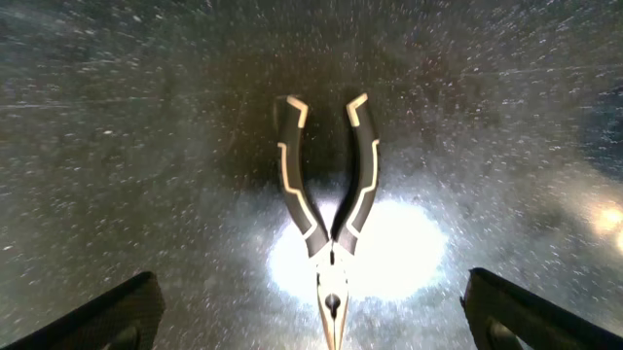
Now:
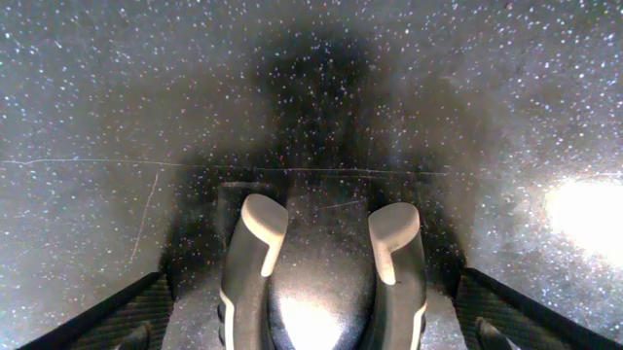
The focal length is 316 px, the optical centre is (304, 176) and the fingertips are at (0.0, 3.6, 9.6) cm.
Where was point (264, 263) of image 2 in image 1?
[299, 120]
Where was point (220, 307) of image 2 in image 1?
[278, 152]
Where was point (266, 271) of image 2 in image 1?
[300, 124]
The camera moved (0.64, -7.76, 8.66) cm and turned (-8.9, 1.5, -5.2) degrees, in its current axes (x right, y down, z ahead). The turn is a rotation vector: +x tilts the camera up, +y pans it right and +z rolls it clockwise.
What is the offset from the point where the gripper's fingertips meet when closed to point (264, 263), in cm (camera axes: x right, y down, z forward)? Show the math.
In image 1: (299, 120)
Lens distortion: small
With the camera's turn undone = (299, 120) rotated by (8.9, -1.5, 5.2) degrees = (298, 67)
Disparity in y = 67 - 263 = -196 px
Pixels from centre = 67 - 176 = -109 px
Depth = (focal length * move down - pixels from centre * move ahead) / disparity = (316 * (-7.76) - (-109) * 8.66) / (-196) = (-2452.16 - (-943.94)) / (-196) = -1508.22 / (-196) = 7.7 cm
Right of the camera = (x - centre x) * depth / focal length = (264 - 304) * 7.7 / 316 = -1.0 cm
Down from the camera = (y - centre y) * depth / focal length = (263 - 176) * 7.7 / 316 = 2.1 cm
Offset = (right, down, depth) - fingertips = (-1.0, 2.1, 7.7) - (0.0, 3.6, 9.6) = (-1.0, -1.5, -1.9) cm
If I closed now, would that point be between the fingertips? no
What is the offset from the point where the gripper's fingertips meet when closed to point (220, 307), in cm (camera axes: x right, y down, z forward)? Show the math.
In image 1: (278, 152)
Lens distortion: small
With the camera's turn undone = (278, 152) rotated by (8.9, -1.5, 5.2) degrees = (274, 99)
Disparity in y = 99 - 307 = -208 px
Pixels from centre = 99 - 176 = -77 px
Depth = (focal length * move down - pixels from centre * move ahead) / disparity = (316 * (-7.76) - (-77) * 8.66) / (-208) = (-2452.16 - (-666.82)) / (-208) = -1785.34 / (-208) = 8.6 cm
Right of the camera = (x - centre x) * depth / focal length = (220 - 304) * 8.6 / 316 = -2.3 cm
Down from the camera = (y - centre y) * depth / focal length = (307 - 176) * 8.6 / 316 = 3.6 cm
Offset = (right, down, depth) - fingertips = (-2.3, 3.6, 8.6) - (0.0, 3.6, 9.6) = (-2.3, 0.0, -1.0) cm
If I closed now, would that point be between the fingertips? maybe
